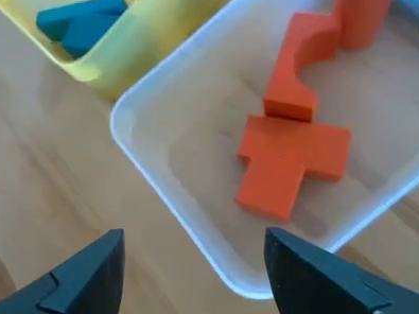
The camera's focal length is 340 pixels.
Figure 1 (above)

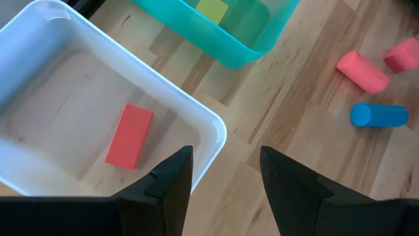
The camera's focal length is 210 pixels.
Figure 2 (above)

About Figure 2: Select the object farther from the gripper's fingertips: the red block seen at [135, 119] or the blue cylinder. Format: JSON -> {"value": "blue cylinder"}
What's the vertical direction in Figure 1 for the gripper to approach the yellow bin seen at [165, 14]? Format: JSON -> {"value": "up"}
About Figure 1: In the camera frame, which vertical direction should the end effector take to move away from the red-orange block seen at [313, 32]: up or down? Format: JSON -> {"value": "down"}
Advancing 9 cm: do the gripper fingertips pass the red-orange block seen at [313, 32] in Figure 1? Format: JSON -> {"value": false}
